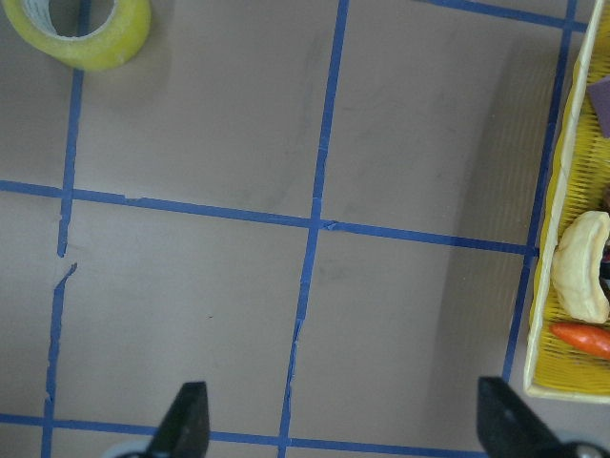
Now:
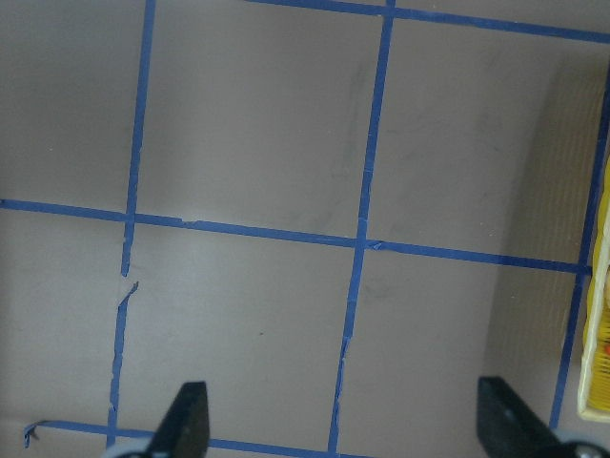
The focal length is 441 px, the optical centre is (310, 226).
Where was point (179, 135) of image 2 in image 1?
[122, 106]
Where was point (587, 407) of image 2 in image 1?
[533, 385]
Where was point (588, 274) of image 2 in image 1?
[535, 255]
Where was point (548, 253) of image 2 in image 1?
[498, 234]
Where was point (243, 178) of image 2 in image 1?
[192, 154]
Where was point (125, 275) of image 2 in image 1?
[62, 255]
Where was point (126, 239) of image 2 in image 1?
[62, 217]
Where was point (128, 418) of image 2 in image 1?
[66, 408]
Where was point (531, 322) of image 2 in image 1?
[481, 303]
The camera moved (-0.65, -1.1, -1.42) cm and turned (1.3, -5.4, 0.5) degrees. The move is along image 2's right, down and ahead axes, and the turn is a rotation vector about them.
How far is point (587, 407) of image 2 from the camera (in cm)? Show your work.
Match in image 1: (533, 385)
Lens distortion: small
Without the rotation = (533, 385) rotated by (-1.3, 5.4, -0.5) degrees = (592, 403)
Shift in x = 592 - 587 = 5 px, too small to triangulate
Depth by eye ~ 41.2 cm
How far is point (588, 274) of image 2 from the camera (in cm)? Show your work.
Match in image 1: (535, 255)
Lens distortion: small
Without the rotation = (535, 255) rotated by (-1.3, 5.4, -0.5) degrees = (591, 265)
Shift in y = 265 - 274 = -9 px, too small to triangulate
Depth by eye ~ 46.9 cm
